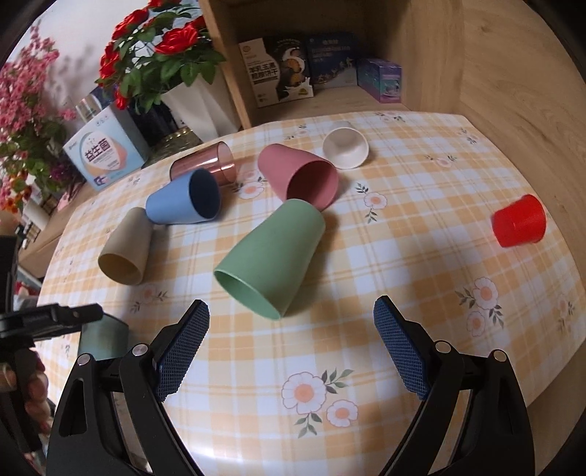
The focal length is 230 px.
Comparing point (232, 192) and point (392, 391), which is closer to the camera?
point (392, 391)

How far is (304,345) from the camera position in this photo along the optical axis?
193 millimetres

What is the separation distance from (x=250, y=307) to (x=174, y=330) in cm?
14.1

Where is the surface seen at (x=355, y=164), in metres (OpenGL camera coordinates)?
(0.099, 0.117, -0.314)

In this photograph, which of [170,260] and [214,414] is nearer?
[214,414]

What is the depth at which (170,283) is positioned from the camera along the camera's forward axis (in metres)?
0.262

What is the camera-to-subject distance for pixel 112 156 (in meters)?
0.515

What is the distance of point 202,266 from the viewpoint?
0.267 m

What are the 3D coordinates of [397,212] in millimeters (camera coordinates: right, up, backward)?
(135, 38, -258)

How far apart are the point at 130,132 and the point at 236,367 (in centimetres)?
68.8

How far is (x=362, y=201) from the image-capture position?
0.277 m

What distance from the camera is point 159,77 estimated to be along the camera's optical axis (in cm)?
30.0

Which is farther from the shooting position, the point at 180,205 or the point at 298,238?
the point at 180,205

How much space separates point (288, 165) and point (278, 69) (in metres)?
0.485

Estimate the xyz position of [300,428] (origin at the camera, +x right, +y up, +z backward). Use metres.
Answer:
(0.010, -0.160, -0.147)

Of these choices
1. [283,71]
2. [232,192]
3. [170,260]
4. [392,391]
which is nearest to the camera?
[392,391]

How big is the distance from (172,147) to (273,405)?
0.696m

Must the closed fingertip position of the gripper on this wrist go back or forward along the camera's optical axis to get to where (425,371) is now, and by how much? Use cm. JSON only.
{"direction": "back", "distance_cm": 7.0}

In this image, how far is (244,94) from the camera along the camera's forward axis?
427mm

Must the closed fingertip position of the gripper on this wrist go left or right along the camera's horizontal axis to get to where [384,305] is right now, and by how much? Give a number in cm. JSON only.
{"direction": "right", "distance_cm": 4.5}

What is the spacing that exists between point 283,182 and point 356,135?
0.142 metres

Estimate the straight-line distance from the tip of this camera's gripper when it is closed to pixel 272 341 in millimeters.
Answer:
92

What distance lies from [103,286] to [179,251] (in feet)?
0.580

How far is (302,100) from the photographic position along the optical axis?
576 mm

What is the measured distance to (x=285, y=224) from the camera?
20.2cm

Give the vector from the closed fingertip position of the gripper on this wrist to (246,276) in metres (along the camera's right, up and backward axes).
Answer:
(-0.032, 0.012, -0.034)

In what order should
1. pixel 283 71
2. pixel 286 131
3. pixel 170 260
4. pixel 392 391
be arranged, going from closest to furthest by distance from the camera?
1. pixel 392 391
2. pixel 170 260
3. pixel 286 131
4. pixel 283 71
